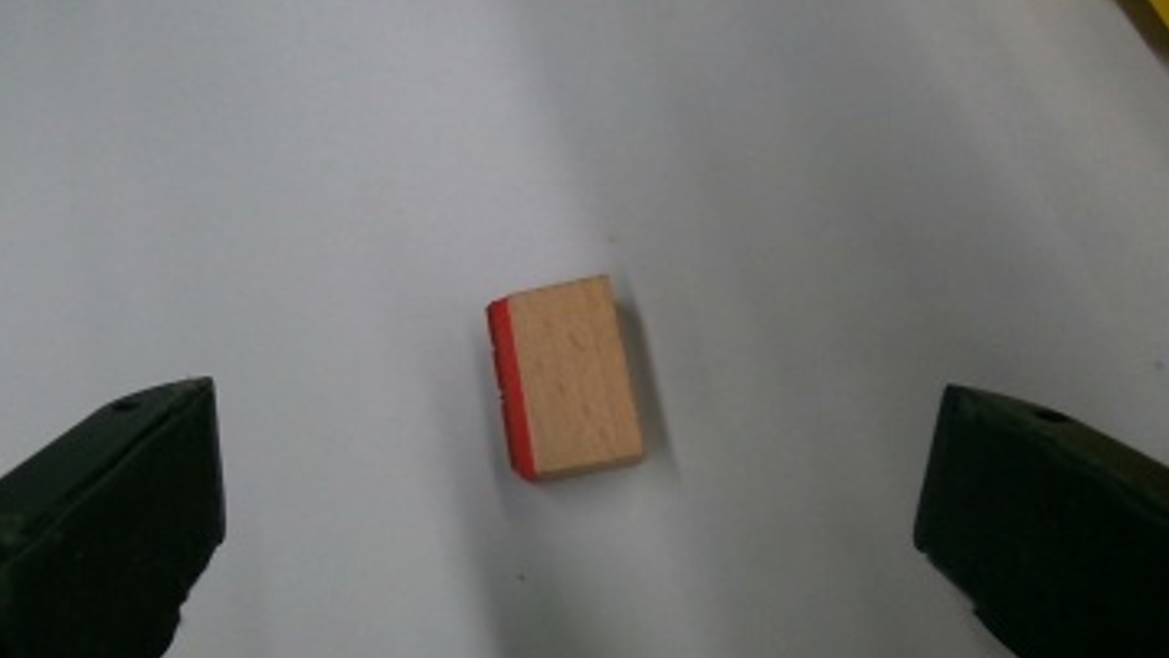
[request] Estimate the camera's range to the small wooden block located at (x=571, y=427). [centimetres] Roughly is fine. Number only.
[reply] 13
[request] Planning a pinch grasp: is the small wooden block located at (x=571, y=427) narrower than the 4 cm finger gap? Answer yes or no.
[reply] yes
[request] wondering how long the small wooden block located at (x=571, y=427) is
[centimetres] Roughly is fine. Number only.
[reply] 3
